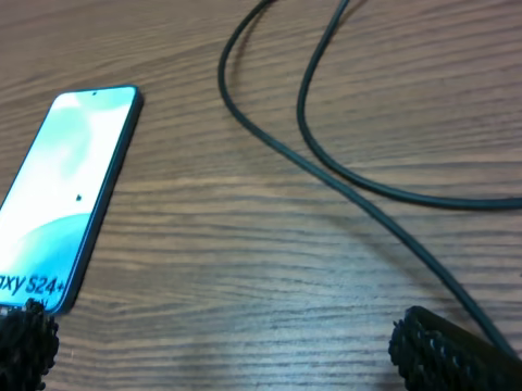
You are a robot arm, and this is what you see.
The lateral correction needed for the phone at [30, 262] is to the left.
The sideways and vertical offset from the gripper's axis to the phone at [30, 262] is 11.4 centimetres left and 4.6 centimetres down.
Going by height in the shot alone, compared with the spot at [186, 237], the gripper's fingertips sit lower.
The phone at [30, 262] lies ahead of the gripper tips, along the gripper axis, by 9.2 centimetres.
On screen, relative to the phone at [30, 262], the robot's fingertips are lower.
